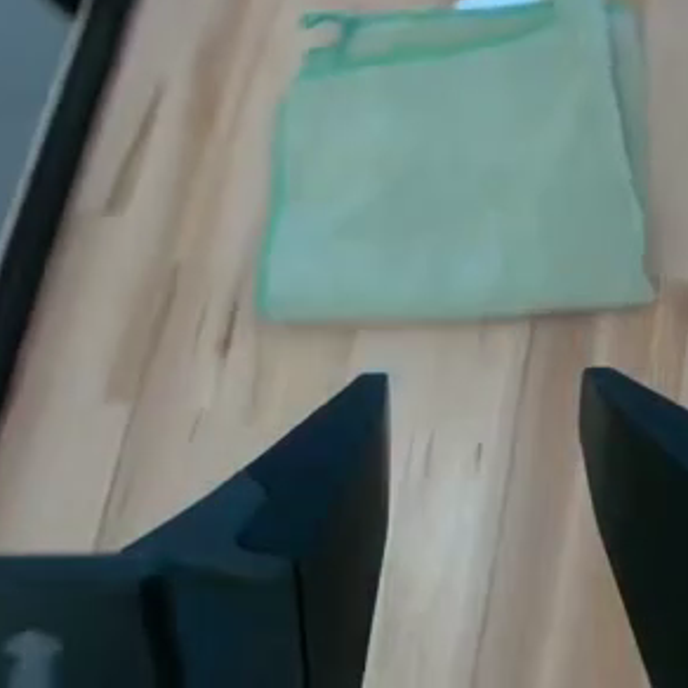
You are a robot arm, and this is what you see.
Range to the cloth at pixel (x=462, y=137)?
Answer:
44.7 centimeters.
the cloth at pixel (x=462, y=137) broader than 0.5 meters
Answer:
no
